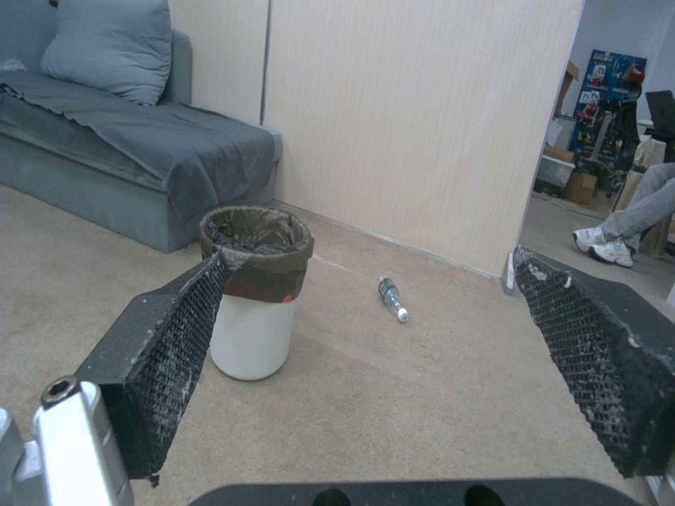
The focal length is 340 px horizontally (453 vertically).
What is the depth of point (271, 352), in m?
0.793
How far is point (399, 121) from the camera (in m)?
1.577
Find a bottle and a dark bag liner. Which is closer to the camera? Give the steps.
Bottle: at (390, 294), depth ≈ 116.7 cm
Dark bag liner: at (254, 229), depth ≈ 89.1 cm
Comparison: 89.1 < 116.7
Closer to the camera: dark bag liner
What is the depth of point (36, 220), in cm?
118.5
